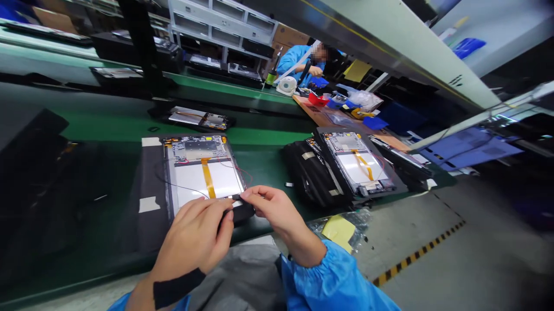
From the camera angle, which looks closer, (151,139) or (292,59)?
(151,139)

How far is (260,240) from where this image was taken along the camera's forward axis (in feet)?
1.207

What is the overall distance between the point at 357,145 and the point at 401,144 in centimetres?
90.5

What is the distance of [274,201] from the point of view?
222 mm

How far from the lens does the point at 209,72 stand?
86.1 cm

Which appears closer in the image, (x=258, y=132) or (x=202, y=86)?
(x=258, y=132)

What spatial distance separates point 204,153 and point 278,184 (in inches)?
10.07

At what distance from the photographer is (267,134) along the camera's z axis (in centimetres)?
57.1

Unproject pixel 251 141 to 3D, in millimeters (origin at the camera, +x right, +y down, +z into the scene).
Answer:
(-79, -60, 542)

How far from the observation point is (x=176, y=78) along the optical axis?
2.154ft

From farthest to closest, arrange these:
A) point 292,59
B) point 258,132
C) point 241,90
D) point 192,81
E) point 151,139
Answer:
point 292,59, point 241,90, point 192,81, point 258,132, point 151,139

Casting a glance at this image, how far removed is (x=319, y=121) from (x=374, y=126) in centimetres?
47.7

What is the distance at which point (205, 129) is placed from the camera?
1.530ft

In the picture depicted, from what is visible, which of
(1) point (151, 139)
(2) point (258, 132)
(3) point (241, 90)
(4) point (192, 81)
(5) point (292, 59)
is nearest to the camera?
(1) point (151, 139)

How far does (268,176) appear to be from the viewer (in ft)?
1.468

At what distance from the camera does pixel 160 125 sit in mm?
429

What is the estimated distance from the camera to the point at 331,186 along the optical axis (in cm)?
33.4

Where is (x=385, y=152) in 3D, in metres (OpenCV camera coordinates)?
(0.349, 0.000, 0.407)

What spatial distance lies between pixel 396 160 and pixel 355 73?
0.932m

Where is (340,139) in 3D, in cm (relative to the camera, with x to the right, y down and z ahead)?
(18.1, -4.3, 34.7)

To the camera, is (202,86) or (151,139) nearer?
(151,139)

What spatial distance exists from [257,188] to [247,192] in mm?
27

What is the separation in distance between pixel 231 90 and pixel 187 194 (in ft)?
3.225
